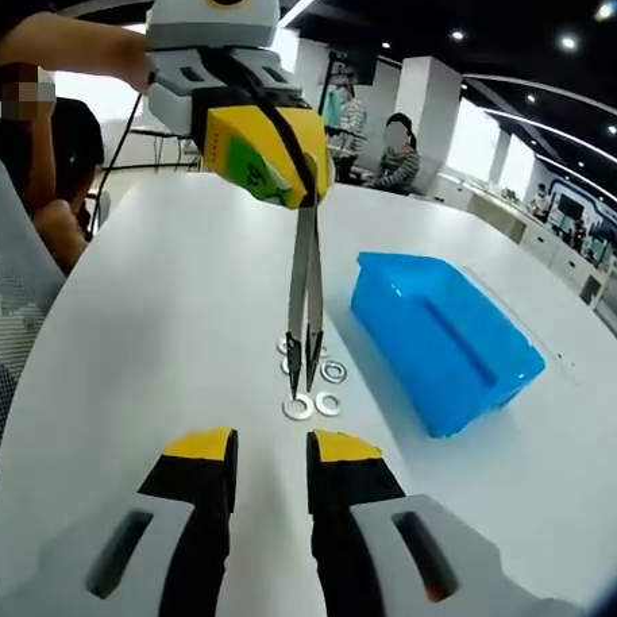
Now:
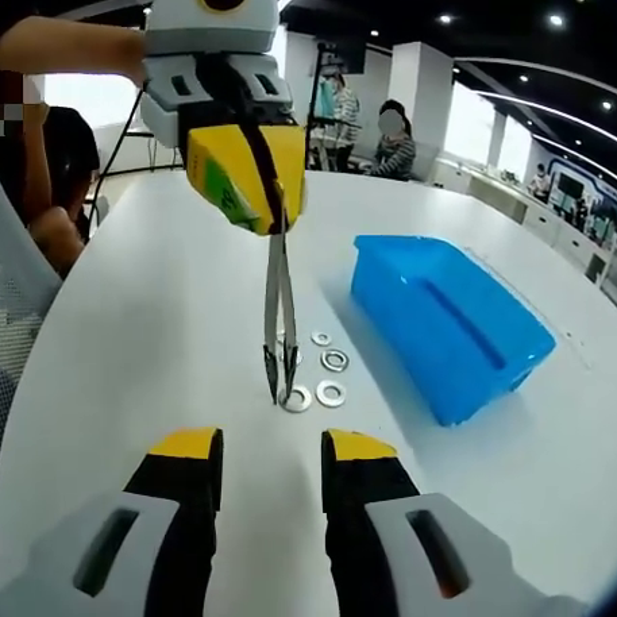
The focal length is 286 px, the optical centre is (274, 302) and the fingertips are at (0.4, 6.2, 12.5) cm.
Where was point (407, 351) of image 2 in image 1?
[403, 366]
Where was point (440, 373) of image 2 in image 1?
[434, 388]
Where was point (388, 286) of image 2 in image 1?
[387, 303]
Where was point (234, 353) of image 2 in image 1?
[236, 356]
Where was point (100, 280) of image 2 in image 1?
[104, 276]
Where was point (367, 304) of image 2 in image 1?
[366, 319]
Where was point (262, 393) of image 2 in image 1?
[266, 397]
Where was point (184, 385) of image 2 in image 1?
[186, 389]
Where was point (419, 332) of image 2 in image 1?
[415, 349]
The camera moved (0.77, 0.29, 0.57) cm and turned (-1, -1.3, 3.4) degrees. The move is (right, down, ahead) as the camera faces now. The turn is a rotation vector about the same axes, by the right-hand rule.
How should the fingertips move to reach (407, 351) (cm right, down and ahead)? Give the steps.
In image 1: (403, 366)
Lens distortion: too large to triangulate
Estimated depth ≈ 18.5 cm
Right of the camera ≈ 9.4 cm
Down from the camera ≈ 3.5 cm
From the fingertips = (right, down, depth) − fingertips = (9.4, 3.5, 18.5) − (0.4, 6.2, 12.5) = (9.0, -2.7, 6.0) cm
If I closed now, would that point be between the fingertips? no
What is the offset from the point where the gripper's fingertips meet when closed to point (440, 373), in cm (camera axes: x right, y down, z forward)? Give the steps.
In image 1: (434, 388)
Lens distortion: too large to triangulate
Estimated depth ≈ 15.1 cm
Right of the camera ≈ 10.3 cm
Down from the camera ≈ 4.4 cm
From the fingertips = (right, down, depth) − fingertips = (10.3, 4.4, 15.1) − (0.4, 6.2, 12.5) = (9.9, -1.8, 2.6) cm
If I closed now, would that point be between the fingertips? no
